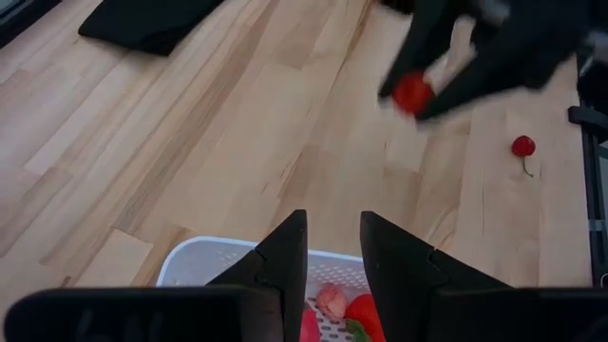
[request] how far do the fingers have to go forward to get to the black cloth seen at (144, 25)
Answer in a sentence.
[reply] The approach depth from the fingertips to the black cloth seen at (144, 25) is about 33.2 cm.
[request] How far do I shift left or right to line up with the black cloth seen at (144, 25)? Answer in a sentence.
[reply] Compared with the fingertips, the black cloth seen at (144, 25) sits off to the side by 21.7 cm to the left.
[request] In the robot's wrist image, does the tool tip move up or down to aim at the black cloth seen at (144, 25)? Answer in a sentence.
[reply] Per the wrist feed, pointing the jaws at the black cloth seen at (144, 25) needs a move up.
